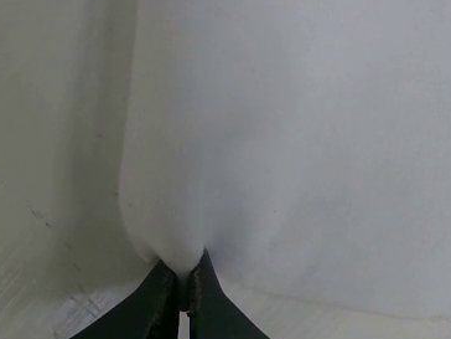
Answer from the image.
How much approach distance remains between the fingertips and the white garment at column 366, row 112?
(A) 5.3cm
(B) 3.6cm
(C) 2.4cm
(B) 3.6cm
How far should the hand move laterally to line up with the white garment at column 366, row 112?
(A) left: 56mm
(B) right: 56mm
(B) right: 56mm
